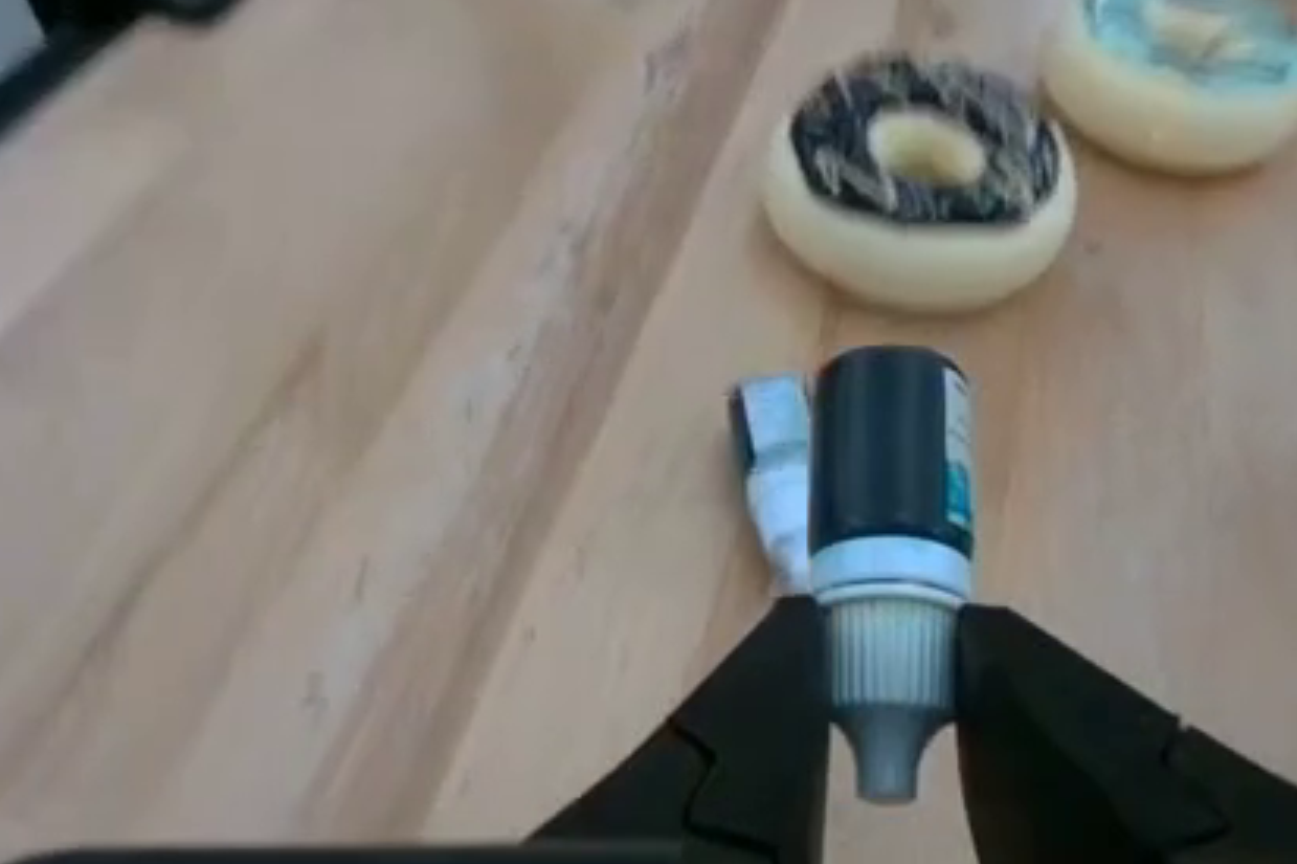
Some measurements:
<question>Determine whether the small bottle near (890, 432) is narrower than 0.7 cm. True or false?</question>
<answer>False.</answer>
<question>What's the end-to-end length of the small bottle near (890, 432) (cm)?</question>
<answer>Approx. 5.2 cm.</answer>
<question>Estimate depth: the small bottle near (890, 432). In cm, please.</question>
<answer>Approx. 11.6 cm.</answer>
